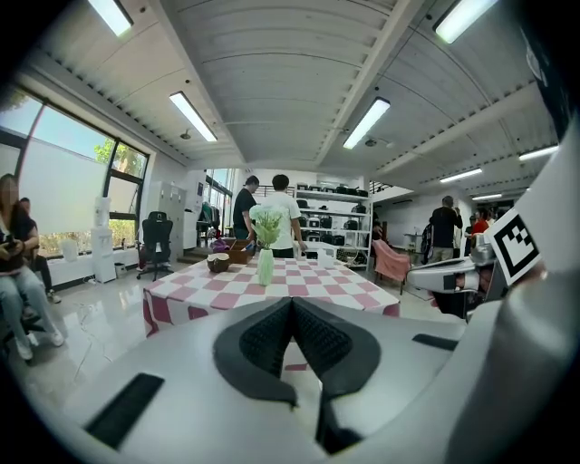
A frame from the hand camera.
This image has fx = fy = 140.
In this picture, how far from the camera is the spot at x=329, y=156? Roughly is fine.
3.2 m
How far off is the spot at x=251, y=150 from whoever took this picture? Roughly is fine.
3.1 m
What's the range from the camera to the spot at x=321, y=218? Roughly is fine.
3.2 m
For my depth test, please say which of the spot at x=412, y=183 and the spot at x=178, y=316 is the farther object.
The spot at x=412, y=183
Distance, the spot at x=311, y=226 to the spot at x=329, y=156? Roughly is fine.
1.9 m
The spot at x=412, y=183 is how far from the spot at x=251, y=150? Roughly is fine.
5.2 m
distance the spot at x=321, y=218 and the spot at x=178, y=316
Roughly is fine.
3.2 m
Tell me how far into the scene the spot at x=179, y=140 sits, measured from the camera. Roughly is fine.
2.3 m
